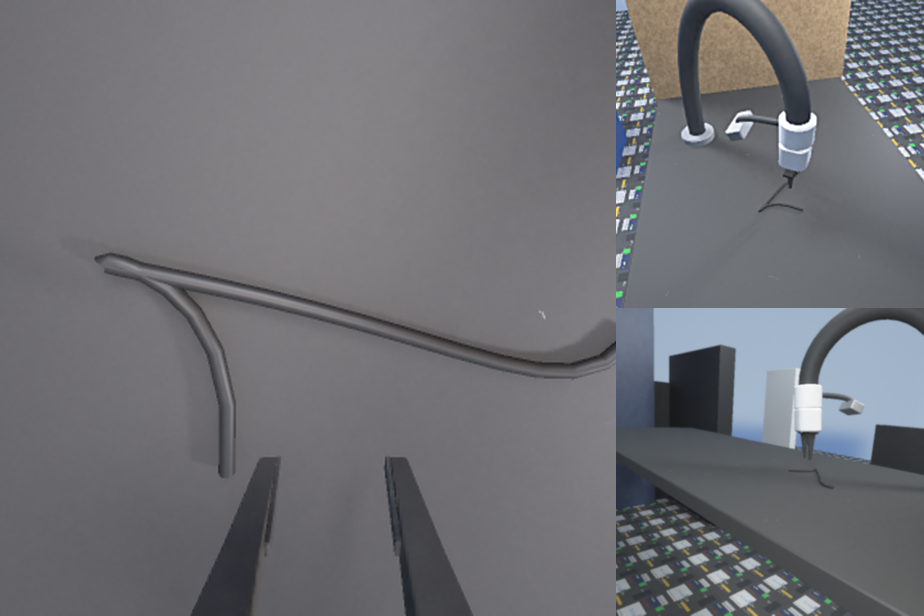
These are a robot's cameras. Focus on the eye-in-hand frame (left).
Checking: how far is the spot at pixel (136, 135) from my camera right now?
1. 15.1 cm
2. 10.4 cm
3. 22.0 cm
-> 1. 15.1 cm
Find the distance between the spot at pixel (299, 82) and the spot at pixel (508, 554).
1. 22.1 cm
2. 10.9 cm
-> 1. 22.1 cm
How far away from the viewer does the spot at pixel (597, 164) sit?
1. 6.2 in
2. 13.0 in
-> 1. 6.2 in
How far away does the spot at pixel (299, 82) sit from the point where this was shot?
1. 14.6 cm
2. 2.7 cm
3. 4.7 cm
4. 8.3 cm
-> 1. 14.6 cm
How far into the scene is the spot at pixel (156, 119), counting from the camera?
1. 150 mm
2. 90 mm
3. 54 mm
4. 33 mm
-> 1. 150 mm
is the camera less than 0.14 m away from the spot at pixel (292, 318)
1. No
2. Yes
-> 1. No
